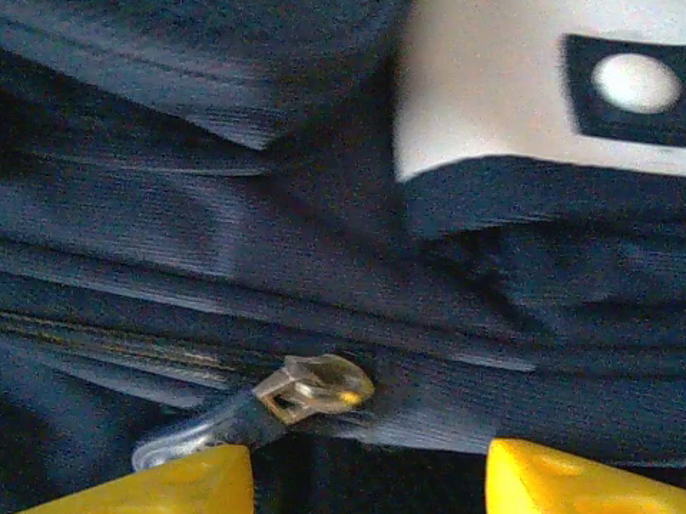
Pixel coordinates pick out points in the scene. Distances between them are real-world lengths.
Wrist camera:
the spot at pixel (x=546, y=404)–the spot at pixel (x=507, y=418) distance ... 0.7 centimeters.
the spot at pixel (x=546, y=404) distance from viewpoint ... 9.0 centimeters.
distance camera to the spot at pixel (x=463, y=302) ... 9.0 centimeters.
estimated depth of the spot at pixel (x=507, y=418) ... 9.0 centimeters.
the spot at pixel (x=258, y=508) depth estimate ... 10.5 centimeters.
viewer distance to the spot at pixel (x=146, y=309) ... 9.2 centimeters.
